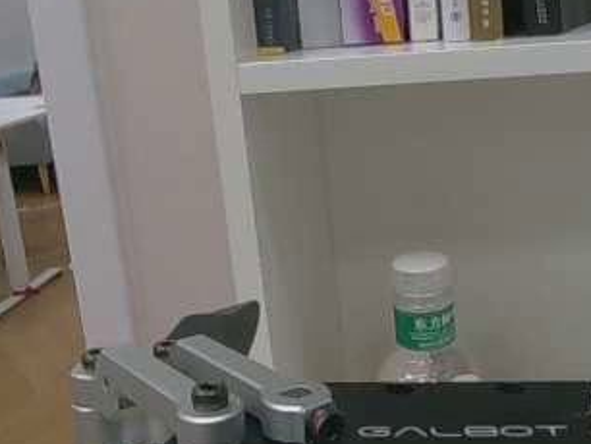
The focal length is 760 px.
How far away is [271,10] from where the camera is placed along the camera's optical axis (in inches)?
19.18

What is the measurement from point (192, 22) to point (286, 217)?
24.5cm

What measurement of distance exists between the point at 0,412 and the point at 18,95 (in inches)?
111.47

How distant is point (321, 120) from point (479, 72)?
0.925 ft

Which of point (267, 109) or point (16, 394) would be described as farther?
point (16, 394)

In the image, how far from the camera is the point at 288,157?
1.858 feet

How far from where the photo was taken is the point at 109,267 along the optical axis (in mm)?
782

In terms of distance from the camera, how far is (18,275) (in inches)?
127.64

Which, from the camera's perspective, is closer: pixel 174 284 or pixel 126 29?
pixel 126 29

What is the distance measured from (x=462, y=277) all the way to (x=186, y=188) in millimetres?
276

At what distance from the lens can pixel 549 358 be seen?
0.717m

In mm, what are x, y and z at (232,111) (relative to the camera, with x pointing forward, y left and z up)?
(454, 36, 66)

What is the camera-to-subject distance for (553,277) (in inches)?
27.24

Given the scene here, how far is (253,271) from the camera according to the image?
0.482 meters

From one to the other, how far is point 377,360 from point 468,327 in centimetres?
9.3

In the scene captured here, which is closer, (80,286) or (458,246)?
(458,246)

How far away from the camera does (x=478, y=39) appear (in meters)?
0.452

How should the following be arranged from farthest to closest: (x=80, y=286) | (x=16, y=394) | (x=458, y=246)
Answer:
1. (x=16, y=394)
2. (x=80, y=286)
3. (x=458, y=246)

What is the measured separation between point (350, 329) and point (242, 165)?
32.9 centimetres

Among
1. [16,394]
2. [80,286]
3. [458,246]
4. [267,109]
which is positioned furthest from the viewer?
[16,394]

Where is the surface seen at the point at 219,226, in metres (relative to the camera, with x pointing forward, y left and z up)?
(0.753, 0.071, -0.003)

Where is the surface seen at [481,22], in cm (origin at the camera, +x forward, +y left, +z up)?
(44.8, -11.4, 12.2)

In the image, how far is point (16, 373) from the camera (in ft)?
8.641
